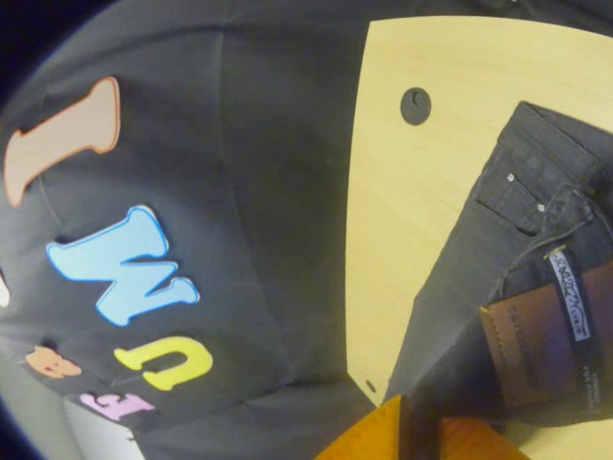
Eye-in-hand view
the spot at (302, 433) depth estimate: 110 centimetres
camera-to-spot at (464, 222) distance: 32 centimetres
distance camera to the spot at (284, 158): 59 centimetres
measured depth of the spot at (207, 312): 78 centimetres
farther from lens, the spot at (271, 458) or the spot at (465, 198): the spot at (271, 458)
